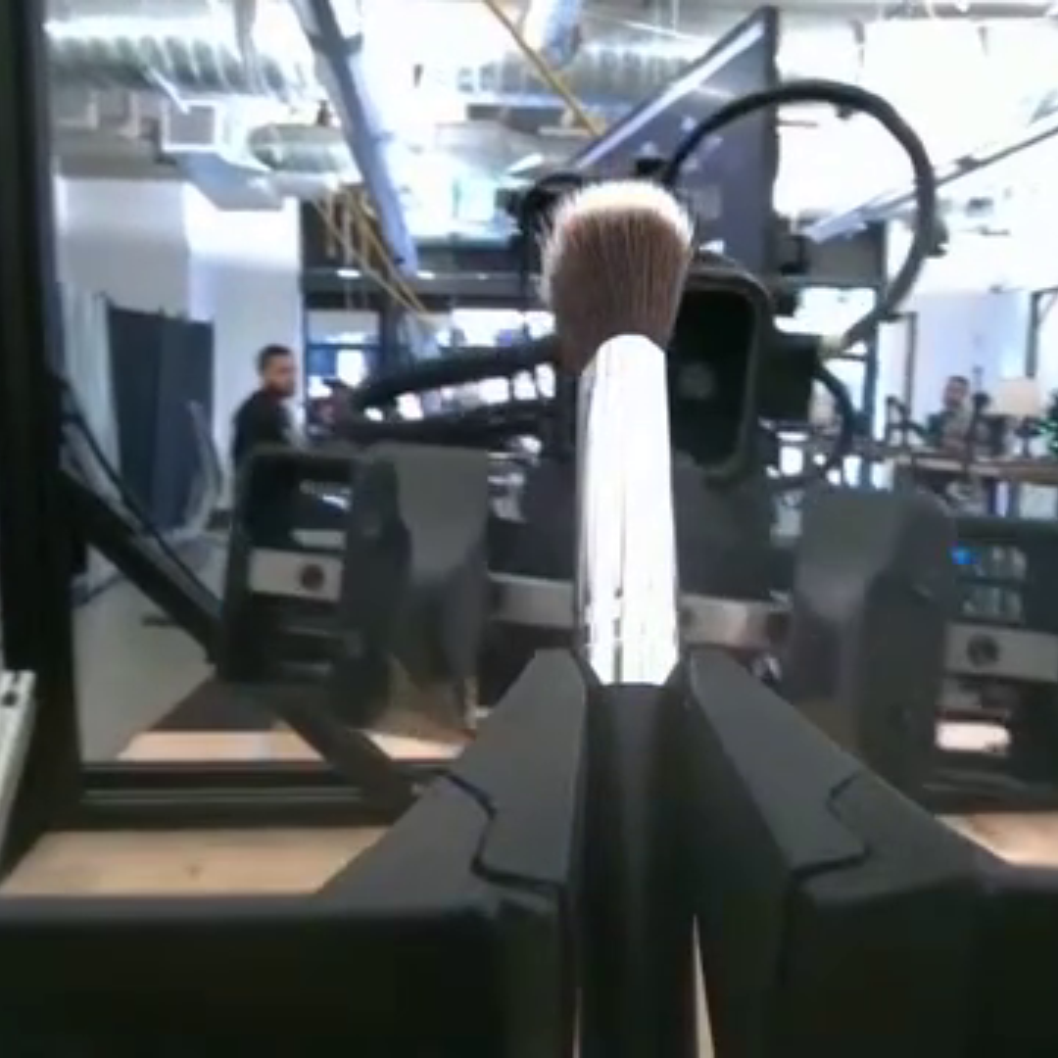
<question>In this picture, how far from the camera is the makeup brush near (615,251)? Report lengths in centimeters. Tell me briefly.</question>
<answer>The distance from the camera to the makeup brush near (615,251) is 12.4 cm.</answer>
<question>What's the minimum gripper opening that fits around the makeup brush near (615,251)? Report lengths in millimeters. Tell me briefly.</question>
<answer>The real-world width of the makeup brush near (615,251) is close to 19 mm.</answer>
